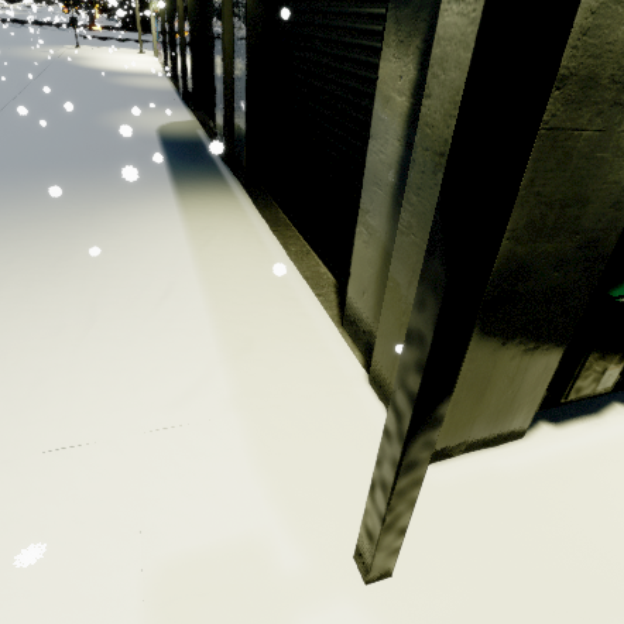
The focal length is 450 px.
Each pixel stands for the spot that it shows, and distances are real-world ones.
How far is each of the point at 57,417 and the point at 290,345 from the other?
2.04 meters

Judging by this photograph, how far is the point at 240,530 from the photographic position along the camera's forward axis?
285 centimetres

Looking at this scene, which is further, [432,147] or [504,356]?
[504,356]

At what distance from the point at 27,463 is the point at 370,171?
347 cm

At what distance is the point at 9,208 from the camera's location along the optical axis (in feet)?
21.9

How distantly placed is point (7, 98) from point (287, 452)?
15114 millimetres

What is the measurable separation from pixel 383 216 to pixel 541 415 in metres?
2.20

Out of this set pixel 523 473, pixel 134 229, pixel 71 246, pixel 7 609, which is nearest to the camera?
pixel 7 609

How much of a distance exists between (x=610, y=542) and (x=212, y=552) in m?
2.56

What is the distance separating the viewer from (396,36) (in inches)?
133

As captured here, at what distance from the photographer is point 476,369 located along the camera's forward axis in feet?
9.64

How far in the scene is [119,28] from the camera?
49.4 metres

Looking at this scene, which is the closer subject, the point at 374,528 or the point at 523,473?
the point at 374,528

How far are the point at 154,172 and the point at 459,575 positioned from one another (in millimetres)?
8262

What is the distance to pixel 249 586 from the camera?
102 inches

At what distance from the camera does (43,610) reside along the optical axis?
2.40 m

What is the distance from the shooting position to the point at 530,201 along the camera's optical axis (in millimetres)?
2306

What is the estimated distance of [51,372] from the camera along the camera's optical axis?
3883mm

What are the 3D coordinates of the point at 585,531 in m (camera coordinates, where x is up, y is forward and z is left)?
(-1.46, 3.03, -1.83)

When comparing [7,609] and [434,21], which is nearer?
[7,609]

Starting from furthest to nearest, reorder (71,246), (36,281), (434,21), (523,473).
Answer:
(71,246) > (36,281) > (523,473) > (434,21)

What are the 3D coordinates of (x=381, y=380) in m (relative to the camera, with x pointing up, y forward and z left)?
(-0.57, 3.83, -0.60)

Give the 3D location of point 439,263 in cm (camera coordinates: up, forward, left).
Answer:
(17, 158, -45)
